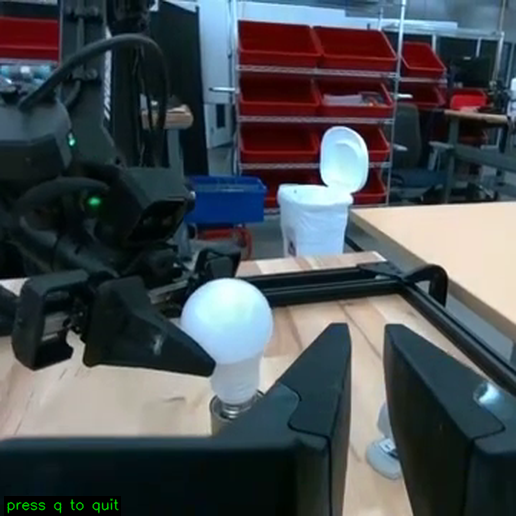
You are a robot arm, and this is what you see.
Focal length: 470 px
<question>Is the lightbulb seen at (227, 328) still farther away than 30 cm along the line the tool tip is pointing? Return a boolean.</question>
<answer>false</answer>
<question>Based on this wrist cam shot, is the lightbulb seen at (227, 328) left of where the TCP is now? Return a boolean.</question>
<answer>true</answer>
